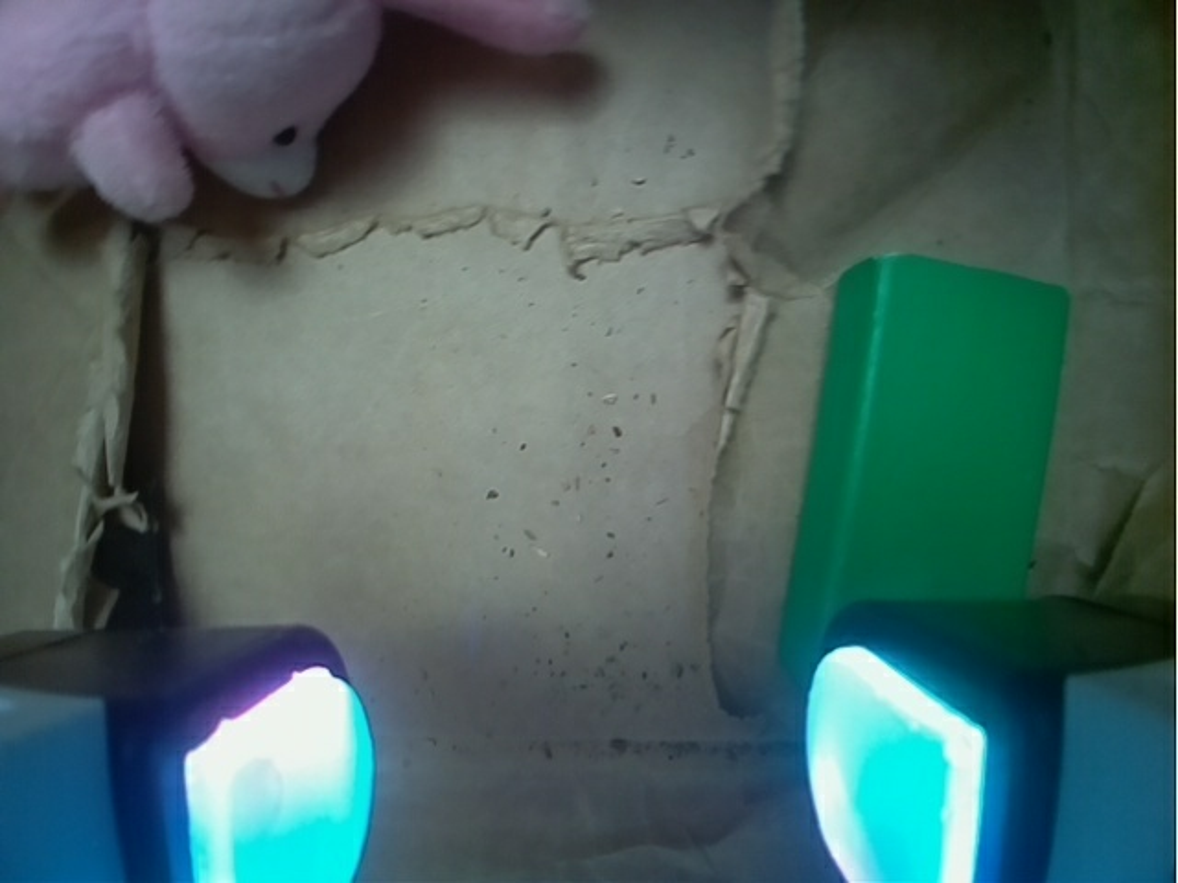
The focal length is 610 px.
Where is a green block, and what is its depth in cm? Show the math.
Pixel: (947, 350)
Opposite edges: (811, 462), (1041, 500)
Size in pixels = sqrt((1041 - 811)^2 + (500 - 462)^2) = 233 px
True size ≈ 3.4 cm
Distance = focal length * true size / size in pixels = 610 * 3.4 / 233 = 8.9 cm
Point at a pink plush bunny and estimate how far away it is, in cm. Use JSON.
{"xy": [116, 87], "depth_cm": 8.0}
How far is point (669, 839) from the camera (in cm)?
11.1
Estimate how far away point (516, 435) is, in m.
0.111
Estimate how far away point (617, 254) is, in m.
0.109
